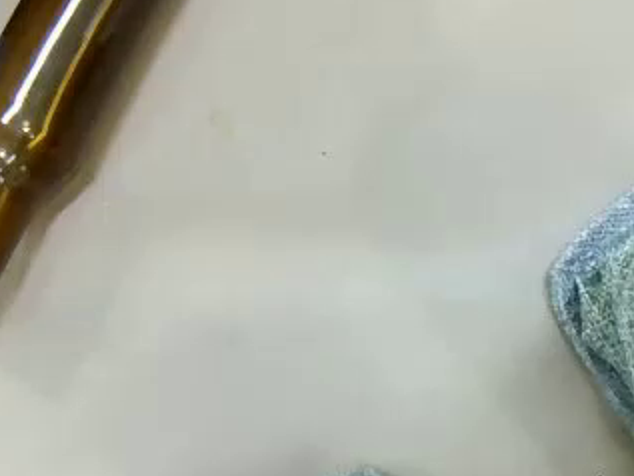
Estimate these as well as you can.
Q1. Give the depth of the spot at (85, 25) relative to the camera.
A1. The depth is 252 mm.

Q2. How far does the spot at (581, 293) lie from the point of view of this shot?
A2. It's 234 mm away.

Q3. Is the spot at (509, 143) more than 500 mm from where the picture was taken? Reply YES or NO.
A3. NO.

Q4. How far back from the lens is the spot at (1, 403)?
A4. Maybe 276 mm.

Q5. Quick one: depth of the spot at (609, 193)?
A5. 246 mm from the camera.

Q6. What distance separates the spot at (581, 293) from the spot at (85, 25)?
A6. Around 201 mm, point to point.

